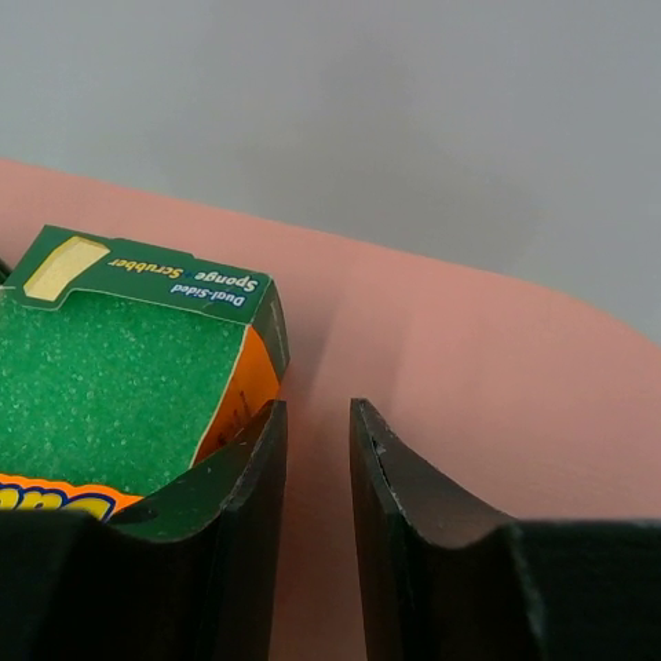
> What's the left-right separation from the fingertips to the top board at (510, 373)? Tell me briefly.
Probably 61 millimeters right.
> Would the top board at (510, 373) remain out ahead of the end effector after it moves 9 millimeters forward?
Yes.
